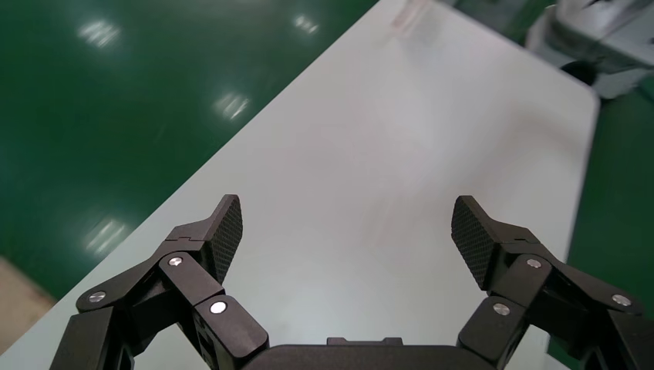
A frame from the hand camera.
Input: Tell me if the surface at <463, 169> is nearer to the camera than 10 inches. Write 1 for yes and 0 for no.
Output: 0
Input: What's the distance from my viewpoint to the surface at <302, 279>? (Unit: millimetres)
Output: Approximately 470 millimetres
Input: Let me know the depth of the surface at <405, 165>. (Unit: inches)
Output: Approximately 23.9 inches
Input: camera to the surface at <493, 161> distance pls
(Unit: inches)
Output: Approximately 26.6 inches
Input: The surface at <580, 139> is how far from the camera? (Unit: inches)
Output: Approximately 31.1 inches
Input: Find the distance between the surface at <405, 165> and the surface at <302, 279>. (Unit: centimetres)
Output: Approximately 27.9 centimetres
